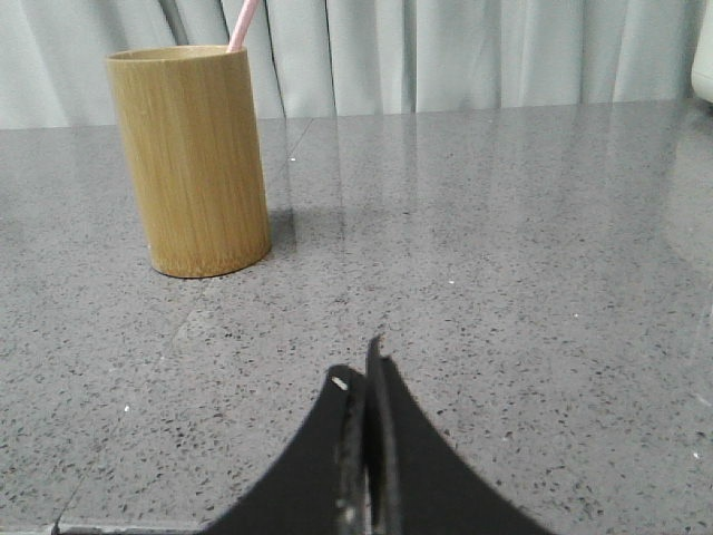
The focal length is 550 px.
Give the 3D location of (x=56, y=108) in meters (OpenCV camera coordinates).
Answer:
(-0.417, -0.205, 0.778)

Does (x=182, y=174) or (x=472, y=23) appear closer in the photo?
(x=182, y=174)

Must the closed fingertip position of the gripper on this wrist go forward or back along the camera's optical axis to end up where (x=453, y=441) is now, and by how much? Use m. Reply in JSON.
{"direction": "forward", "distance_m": 0.093}

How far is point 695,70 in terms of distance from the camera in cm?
62.5

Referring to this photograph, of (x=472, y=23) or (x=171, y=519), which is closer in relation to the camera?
(x=171, y=519)

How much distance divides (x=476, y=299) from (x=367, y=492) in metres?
0.21

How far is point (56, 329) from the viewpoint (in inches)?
11.87

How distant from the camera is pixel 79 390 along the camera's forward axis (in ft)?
0.83

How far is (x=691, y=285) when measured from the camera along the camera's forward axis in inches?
11.84

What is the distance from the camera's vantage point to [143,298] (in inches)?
12.84

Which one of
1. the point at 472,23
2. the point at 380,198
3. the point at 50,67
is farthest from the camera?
the point at 50,67

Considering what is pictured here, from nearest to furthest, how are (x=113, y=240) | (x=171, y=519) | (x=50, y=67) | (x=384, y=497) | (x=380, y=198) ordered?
1. (x=384, y=497)
2. (x=171, y=519)
3. (x=113, y=240)
4. (x=380, y=198)
5. (x=50, y=67)

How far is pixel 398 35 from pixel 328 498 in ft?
2.30

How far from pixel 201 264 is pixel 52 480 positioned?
15.6 centimetres

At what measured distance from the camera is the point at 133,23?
71.1 cm

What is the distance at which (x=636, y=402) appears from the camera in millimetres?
223

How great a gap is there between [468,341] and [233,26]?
0.60 m

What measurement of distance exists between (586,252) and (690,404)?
0.14m

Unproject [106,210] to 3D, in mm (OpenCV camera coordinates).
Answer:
(-210, -38, 470)

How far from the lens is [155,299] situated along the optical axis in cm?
32.5

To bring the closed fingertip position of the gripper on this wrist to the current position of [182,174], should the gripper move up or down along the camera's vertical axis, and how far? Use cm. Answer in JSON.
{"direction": "up", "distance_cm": 7.8}

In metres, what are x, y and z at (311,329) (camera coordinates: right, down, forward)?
(-0.022, 0.039, 0.286)

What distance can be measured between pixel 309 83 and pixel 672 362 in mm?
598

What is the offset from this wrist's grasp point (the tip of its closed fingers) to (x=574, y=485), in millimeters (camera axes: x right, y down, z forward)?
(73, 47, 73)

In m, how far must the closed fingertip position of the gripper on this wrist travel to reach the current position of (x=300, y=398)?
0.13

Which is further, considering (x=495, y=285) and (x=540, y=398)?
(x=495, y=285)

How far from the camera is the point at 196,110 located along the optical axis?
0.992 feet
